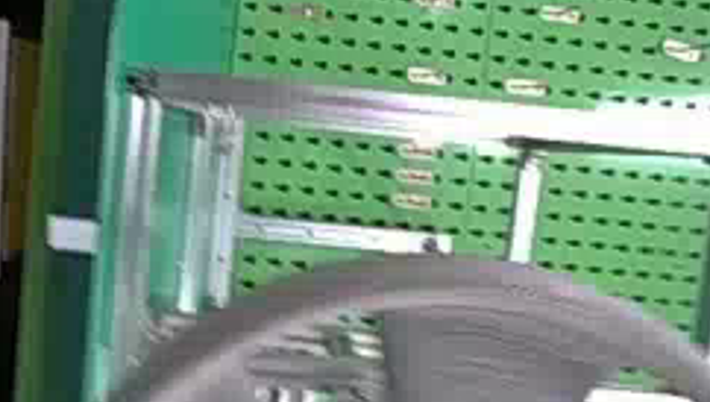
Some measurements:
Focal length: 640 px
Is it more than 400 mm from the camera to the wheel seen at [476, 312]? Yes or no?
No

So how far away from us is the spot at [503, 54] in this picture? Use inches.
~50.8 in

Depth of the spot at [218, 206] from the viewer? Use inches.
~47.7 in

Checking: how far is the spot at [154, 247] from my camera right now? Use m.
~0.642 m

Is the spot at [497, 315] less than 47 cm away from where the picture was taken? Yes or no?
Yes

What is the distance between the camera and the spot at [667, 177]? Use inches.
~53.6 in

